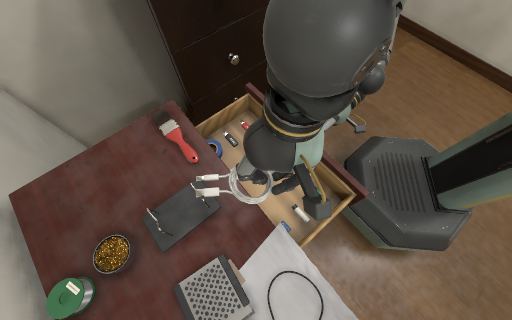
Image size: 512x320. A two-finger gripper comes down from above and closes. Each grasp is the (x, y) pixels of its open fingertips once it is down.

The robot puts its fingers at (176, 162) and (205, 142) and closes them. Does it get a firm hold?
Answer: No

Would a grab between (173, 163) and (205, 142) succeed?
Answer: No

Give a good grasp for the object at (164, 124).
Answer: [[152, 131], [188, 133]]

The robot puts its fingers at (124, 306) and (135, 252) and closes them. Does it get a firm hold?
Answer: No

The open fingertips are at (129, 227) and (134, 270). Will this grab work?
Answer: No

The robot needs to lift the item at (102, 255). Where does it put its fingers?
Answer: [[109, 280], [124, 230]]

